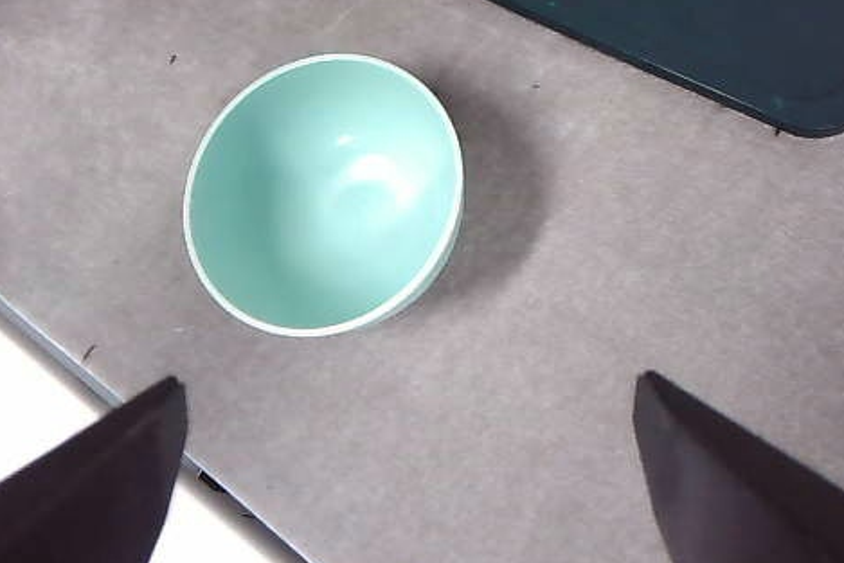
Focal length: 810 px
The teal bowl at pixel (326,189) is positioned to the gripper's left.
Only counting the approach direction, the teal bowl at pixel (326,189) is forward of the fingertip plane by 10.0in.
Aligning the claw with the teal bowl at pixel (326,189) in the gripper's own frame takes 1.6in left and 2.3in down.
